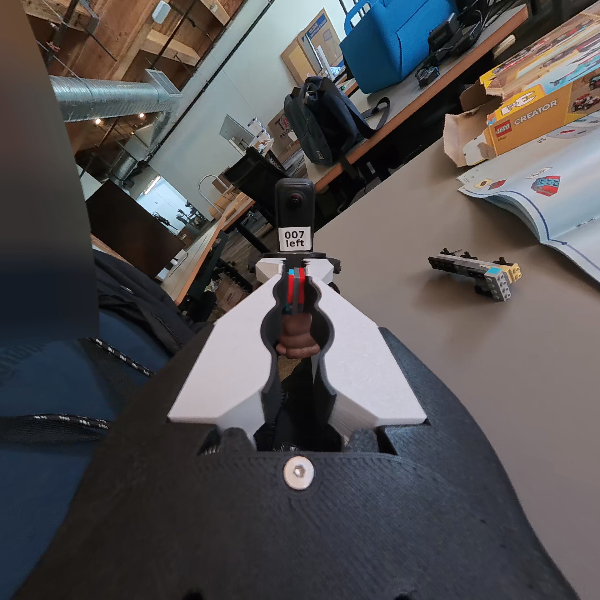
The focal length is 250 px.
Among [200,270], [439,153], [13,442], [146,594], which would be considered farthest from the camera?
[200,270]

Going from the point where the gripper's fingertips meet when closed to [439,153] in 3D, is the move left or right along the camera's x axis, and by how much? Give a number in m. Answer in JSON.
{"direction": "right", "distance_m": 0.250}

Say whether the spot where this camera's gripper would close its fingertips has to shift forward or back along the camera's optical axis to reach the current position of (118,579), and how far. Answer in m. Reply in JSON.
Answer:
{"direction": "back", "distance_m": 0.115}

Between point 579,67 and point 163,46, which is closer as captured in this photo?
point 579,67

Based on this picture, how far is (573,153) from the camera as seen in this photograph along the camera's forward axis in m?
0.229

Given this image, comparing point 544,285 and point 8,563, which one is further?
point 544,285

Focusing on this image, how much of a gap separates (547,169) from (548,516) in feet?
0.910

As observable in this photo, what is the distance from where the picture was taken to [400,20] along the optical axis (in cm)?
94.7

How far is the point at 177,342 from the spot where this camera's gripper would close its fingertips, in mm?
214

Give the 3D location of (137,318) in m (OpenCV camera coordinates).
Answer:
(-0.194, 0.023, 0.301)

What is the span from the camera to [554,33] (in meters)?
0.351

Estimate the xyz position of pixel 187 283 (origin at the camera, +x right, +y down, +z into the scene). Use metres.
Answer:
(-0.654, -0.097, 1.462)

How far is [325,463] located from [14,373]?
0.268m

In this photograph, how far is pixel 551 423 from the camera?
0.160m

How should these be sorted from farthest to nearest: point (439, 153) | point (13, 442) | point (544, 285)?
point (439, 153)
point (544, 285)
point (13, 442)

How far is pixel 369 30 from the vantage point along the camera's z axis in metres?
1.005

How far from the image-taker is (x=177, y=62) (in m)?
4.977

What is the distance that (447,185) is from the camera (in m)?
0.380

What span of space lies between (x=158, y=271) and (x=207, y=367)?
7.783 feet

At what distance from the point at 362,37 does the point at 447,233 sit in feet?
4.158

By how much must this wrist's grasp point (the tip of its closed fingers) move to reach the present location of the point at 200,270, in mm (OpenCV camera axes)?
(-704, -195, 1636)

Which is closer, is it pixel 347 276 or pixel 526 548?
pixel 526 548

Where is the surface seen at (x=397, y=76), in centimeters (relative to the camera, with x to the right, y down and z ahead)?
(41.1, -94.2, 106.2)

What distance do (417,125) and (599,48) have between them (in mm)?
708

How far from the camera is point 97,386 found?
22.7 centimetres

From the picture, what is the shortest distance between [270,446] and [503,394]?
241 mm

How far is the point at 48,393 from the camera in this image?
0.658 ft
